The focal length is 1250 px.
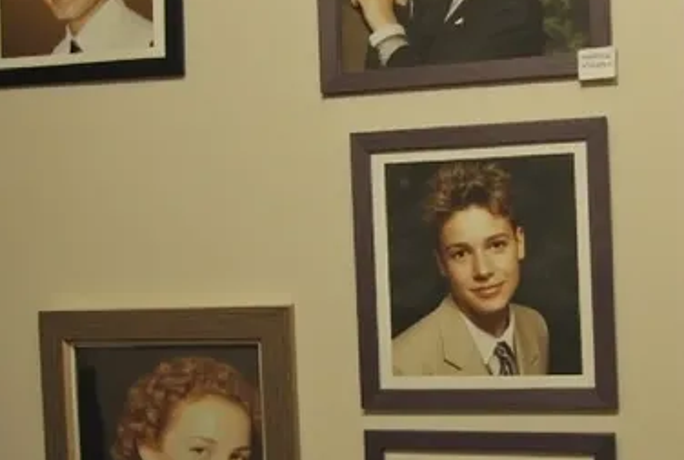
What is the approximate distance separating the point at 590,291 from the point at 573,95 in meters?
0.33

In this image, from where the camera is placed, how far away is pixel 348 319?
221cm

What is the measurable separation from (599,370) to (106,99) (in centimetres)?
104

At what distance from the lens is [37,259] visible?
2.44 m

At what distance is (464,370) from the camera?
6.95 ft

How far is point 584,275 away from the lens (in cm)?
205

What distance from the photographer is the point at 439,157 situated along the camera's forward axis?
214cm

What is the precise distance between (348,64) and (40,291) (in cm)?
74

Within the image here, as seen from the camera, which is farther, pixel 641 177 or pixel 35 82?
pixel 35 82

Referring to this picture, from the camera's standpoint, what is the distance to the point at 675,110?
2.01m

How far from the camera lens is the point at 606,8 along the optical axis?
6.69 feet

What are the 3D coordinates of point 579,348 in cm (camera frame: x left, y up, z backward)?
(-39, -20, -205)

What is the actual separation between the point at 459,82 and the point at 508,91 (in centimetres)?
9

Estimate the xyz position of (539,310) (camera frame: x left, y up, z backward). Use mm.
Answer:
(-330, -134, -2077)

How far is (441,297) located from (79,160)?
749mm

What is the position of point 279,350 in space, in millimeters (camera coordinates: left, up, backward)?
(110, -212, -2229)

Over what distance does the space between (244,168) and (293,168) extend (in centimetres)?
10

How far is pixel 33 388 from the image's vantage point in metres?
2.44

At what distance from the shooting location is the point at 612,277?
2034mm
